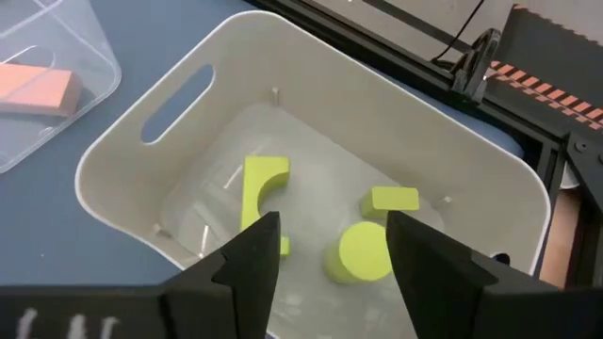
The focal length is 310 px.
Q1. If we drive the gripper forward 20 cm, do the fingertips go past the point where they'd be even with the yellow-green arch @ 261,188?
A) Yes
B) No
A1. A

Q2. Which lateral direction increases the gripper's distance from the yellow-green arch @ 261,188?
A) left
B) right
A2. B

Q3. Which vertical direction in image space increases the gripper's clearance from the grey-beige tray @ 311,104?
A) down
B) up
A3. A

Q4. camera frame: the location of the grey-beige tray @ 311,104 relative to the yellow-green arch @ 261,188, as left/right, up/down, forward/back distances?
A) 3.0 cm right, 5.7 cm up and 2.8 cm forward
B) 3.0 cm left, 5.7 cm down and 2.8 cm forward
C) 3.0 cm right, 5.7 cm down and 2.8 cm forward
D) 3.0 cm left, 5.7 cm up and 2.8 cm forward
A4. A

